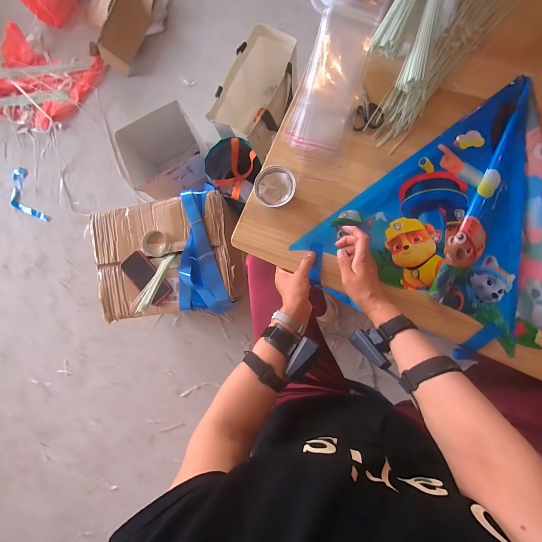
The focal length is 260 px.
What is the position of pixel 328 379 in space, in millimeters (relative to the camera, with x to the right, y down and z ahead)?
(130, 246, 590)

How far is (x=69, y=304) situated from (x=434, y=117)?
60.36 inches

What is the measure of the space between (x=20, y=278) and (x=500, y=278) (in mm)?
1784

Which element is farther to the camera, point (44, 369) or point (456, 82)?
point (44, 369)

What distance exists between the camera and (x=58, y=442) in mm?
1256

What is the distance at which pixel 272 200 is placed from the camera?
54.0 centimetres

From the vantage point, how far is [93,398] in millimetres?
1192

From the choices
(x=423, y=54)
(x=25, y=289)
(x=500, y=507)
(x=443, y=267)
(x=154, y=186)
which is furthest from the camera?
(x=25, y=289)

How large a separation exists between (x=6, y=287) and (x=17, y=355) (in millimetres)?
322

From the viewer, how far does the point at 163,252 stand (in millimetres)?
807

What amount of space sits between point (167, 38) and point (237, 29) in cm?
34.0

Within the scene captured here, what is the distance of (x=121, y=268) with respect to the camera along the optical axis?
833 millimetres

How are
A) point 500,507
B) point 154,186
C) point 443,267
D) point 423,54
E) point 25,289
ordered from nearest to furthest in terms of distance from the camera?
point 500,507, point 423,54, point 443,267, point 154,186, point 25,289

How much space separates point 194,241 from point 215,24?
3.473 ft

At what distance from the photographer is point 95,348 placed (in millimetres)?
1145

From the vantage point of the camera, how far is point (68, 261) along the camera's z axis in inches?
48.59

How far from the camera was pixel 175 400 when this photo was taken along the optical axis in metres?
1.133

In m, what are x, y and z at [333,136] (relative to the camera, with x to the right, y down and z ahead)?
(0.132, -0.283, 0.548)

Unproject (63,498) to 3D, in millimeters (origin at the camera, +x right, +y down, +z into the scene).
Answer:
(-992, 1086, 1244)

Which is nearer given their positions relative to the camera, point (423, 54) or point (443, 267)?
point (423, 54)

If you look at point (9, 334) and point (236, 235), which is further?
point (9, 334)

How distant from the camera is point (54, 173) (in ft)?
4.066

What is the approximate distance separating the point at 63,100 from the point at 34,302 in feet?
3.164
